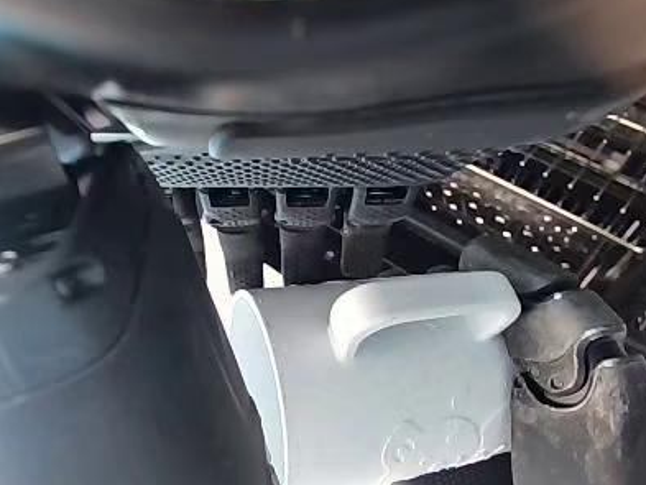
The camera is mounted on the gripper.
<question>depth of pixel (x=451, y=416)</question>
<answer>I'd estimate 13 cm.</answer>
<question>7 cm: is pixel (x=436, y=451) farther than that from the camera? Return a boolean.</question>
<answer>true</answer>
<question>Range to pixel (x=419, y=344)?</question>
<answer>13 cm.</answer>
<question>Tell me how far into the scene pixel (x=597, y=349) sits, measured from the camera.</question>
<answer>That's 13 cm.</answer>
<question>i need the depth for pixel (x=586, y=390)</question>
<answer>Roughly 13 cm from the viewpoint.</answer>
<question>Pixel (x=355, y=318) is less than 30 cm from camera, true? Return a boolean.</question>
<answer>true</answer>
